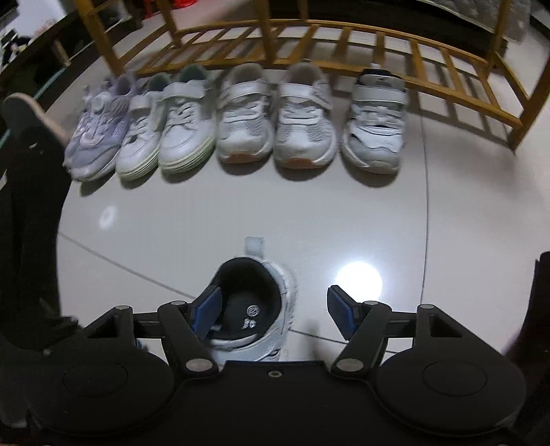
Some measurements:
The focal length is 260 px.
Distance of the low wooden shoe rack at pixel (343,37) from the lens?
35.7cm
Can you measure the surface at (438,85) to the low wooden shoe rack at pixel (343,37)?
20.6cm
please estimate depth for the surface at (326,85)
26.4cm
Is the surface at (358,121) further back in the scene than the surface at (155,378)?
yes
For this photo, is the surface at (477,142) or the surface at (318,36) closer to the camera?
the surface at (477,142)
